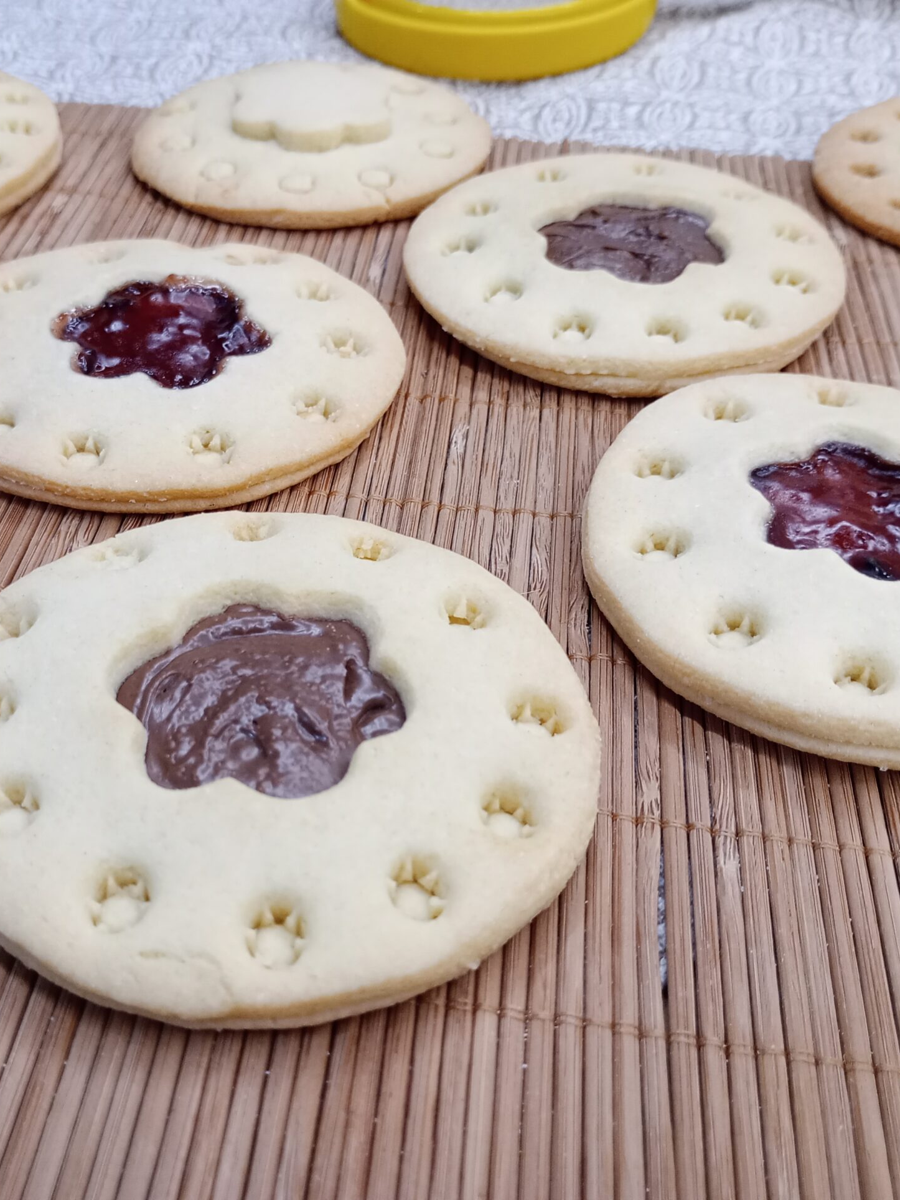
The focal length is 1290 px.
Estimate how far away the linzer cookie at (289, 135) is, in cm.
29.1
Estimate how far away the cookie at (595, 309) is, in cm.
24.7
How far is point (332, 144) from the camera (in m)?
0.29
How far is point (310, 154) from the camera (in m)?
0.29
